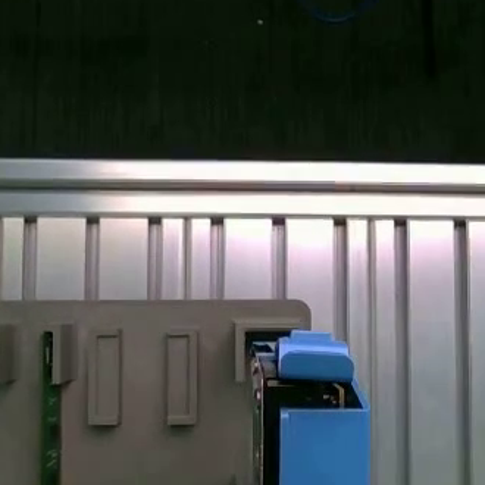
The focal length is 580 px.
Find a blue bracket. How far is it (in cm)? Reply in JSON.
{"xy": [325, 440], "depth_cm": 12.0}
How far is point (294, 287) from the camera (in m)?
0.374
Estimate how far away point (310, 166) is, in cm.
37.8
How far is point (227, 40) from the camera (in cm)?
118.9
